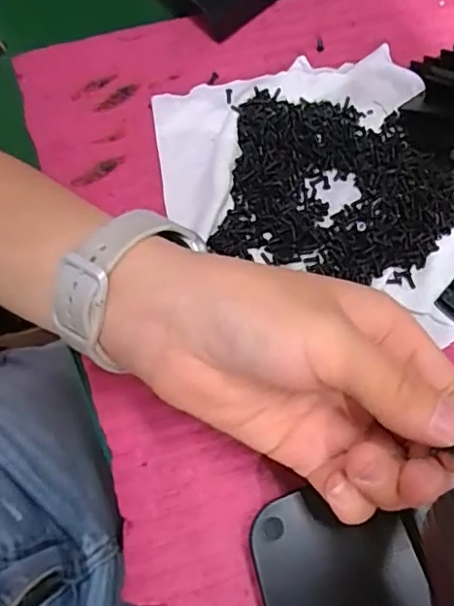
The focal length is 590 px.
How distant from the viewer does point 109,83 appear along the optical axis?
0.332m

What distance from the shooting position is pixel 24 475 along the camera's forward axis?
466mm

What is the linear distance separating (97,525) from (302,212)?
0.279 meters

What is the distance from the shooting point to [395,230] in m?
0.286

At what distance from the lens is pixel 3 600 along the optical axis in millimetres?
377

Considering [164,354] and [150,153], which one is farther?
[150,153]

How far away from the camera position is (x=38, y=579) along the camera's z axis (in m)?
0.391

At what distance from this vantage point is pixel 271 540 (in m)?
0.242

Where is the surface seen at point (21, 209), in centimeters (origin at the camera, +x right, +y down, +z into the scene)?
(-8.7, -4.1, 26.2)

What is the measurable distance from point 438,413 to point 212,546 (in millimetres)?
121

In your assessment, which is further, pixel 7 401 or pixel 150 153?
pixel 7 401

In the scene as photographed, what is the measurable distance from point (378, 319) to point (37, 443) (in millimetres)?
354

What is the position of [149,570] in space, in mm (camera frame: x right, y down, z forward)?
(-30, 107, 261)

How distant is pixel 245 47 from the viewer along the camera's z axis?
0.335 meters

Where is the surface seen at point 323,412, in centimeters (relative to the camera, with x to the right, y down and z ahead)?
(3.6, 4.0, 22.2)

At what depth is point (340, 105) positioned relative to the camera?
313mm

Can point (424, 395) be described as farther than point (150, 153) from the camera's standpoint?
No

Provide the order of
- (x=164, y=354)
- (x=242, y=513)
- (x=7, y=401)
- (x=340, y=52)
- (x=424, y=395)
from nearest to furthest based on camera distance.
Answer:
(x=424, y=395) → (x=164, y=354) → (x=242, y=513) → (x=340, y=52) → (x=7, y=401)

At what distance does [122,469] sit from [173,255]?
104 mm

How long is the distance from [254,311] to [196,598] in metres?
0.131

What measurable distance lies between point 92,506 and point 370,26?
0.384m

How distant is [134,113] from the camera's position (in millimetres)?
325

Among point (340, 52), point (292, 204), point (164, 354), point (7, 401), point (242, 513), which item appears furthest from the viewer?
point (7, 401)
